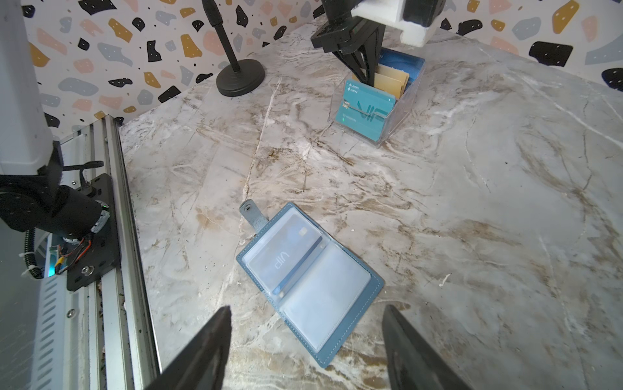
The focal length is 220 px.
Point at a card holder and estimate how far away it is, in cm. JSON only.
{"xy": [310, 280], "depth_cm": 25.2}
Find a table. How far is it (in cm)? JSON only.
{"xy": [471, 202], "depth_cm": 27.4}
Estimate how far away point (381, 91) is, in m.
0.323
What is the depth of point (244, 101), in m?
0.468
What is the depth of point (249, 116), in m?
0.439
